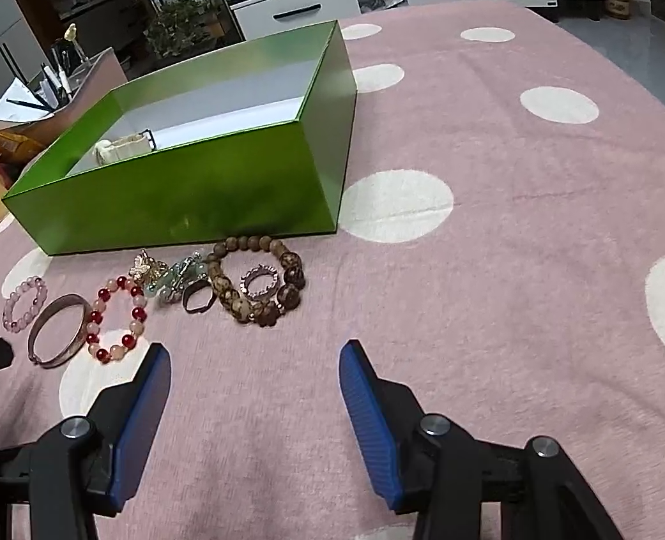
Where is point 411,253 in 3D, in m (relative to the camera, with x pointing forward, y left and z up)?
(0.205, -0.042, 0.008)

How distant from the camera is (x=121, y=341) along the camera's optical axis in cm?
20.0

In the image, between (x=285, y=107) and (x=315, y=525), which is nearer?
(x=315, y=525)

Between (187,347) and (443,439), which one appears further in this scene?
(187,347)

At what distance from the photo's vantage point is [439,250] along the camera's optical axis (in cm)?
20.2

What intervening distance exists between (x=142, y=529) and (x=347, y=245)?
0.179m

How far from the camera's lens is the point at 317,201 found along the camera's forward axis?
0.687 ft

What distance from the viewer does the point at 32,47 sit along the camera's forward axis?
1772mm

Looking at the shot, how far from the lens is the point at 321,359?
0.574ft

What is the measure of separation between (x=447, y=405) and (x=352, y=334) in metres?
0.056

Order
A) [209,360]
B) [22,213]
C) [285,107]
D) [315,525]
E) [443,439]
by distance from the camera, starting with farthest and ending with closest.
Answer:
[285,107], [22,213], [209,360], [315,525], [443,439]

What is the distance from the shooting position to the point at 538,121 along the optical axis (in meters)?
0.258

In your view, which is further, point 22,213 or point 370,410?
point 22,213

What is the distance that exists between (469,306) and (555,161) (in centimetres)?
13.2

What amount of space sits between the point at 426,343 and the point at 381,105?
0.232 meters

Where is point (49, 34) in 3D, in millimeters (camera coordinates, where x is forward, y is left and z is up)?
(1800, 1853, 1627)

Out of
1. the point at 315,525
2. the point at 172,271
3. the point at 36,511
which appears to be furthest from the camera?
the point at 172,271

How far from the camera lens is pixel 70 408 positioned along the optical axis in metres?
0.178

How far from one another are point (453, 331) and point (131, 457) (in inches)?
5.44

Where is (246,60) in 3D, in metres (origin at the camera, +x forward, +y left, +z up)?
(0.337, 0.076, 0.204)

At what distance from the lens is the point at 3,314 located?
24.5 cm

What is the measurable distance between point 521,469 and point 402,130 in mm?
260

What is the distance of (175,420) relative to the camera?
0.545 feet
